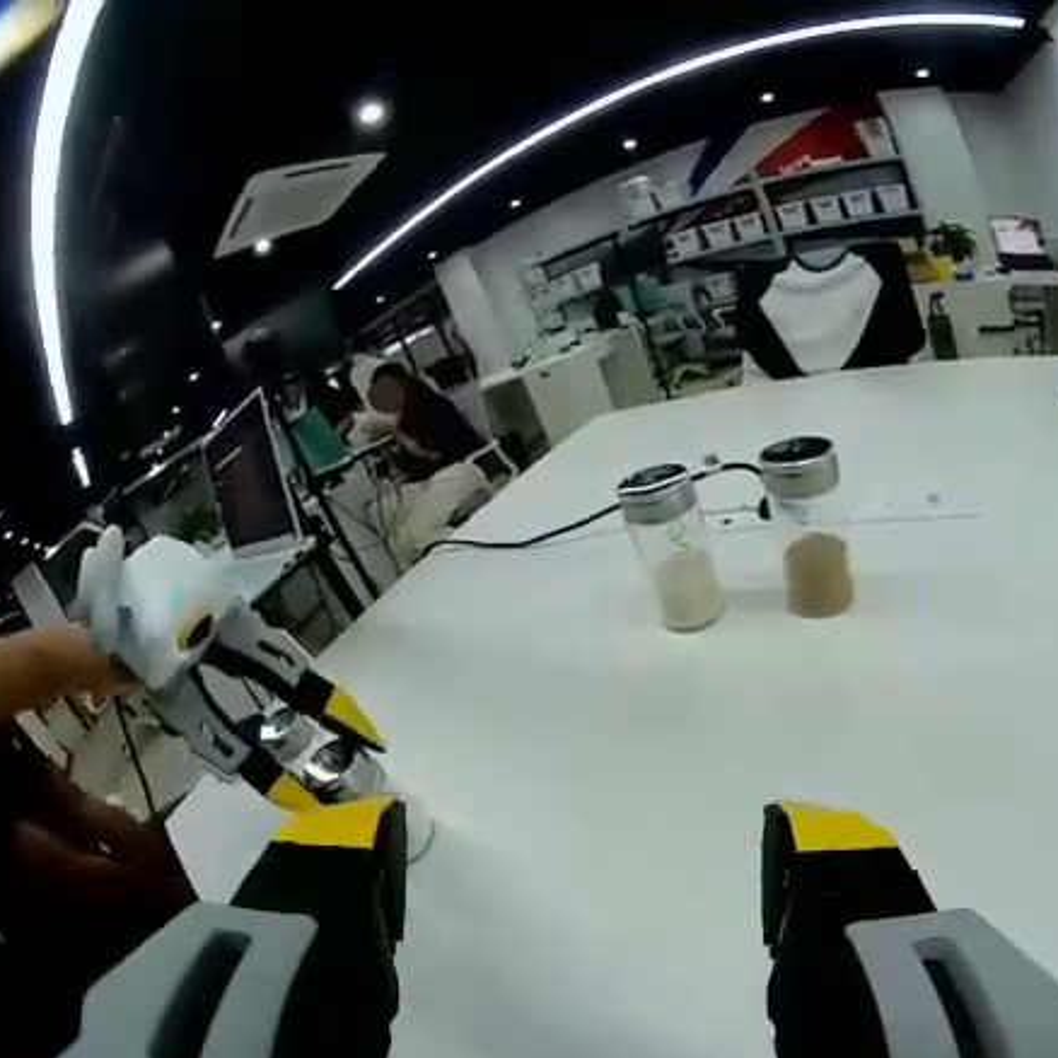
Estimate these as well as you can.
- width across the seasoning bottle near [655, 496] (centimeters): 5
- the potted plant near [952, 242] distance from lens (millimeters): 1759
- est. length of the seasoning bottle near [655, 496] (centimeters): 13
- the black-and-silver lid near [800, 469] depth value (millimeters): 297
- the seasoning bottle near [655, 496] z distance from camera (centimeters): 34
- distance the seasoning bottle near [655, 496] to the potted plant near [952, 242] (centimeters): 301
